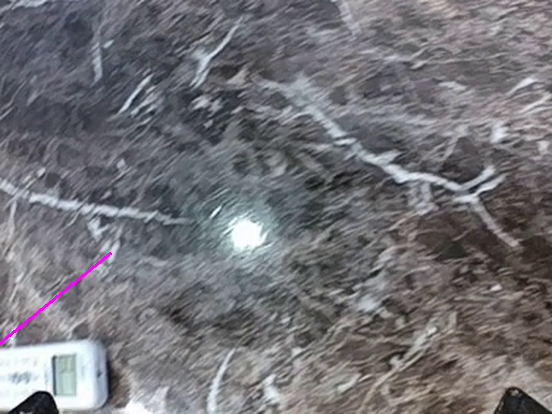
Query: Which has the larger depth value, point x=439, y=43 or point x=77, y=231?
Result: point x=77, y=231
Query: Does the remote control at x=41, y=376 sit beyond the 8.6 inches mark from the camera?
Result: yes
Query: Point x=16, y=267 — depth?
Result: about 15.7 inches
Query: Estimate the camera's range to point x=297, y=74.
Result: about 14.5 inches
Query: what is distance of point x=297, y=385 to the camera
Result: about 11.6 inches
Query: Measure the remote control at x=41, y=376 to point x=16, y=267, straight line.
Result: about 4.5 inches
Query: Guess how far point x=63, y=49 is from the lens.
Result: about 18.8 inches
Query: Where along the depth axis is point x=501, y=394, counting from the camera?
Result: about 10.0 inches
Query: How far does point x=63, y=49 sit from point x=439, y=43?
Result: about 14.6 inches
